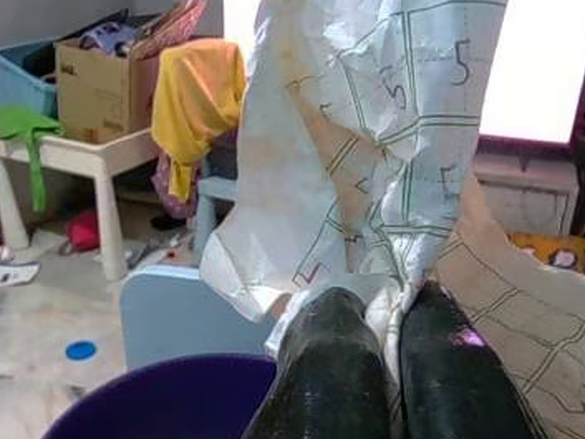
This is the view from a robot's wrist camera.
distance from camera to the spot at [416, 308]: 8.3 centimeters.
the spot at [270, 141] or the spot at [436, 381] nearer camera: The spot at [436, 381].
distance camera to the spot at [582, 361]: 12.0 centimeters.
